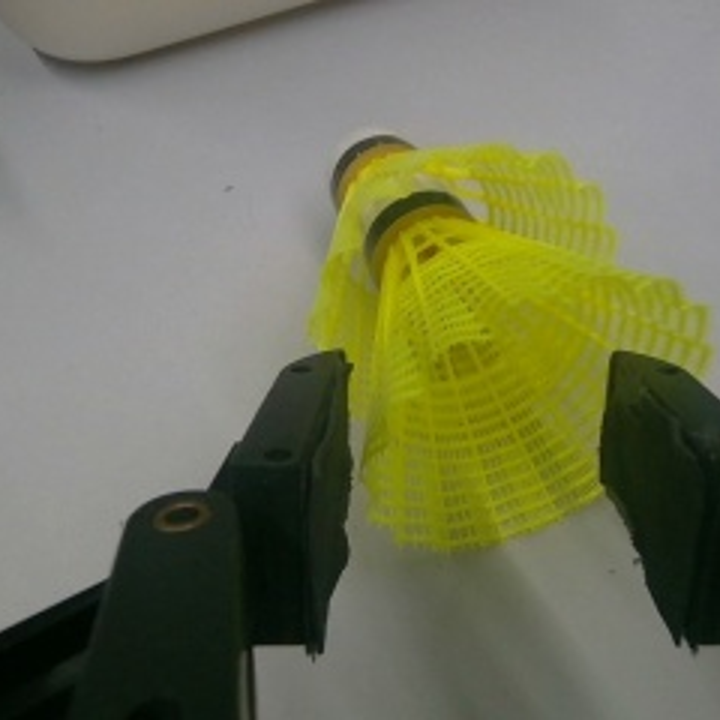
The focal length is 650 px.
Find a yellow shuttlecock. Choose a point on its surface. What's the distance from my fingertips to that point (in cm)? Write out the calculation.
Where the fingertips would meet: pixel (473, 397), depth ≈ 11.2 cm
Yellow shuttlecock: pixel (478, 307), depth ≈ 9.5 cm
Ahead = object depth - fingertip depth = 9.5 - 11.2 = -1.7 cm
Right of the fingertips ≈ -0.1 cm
Down from the fingertips ≈ -1.4 cm
Total distance = √(ahead² + right² + down²) = √((-1.7)² + (-0.1)² + (-1.4)²) = 2.2 cm
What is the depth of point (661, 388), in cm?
8.6
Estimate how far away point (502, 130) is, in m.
0.208
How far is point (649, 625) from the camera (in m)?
0.124
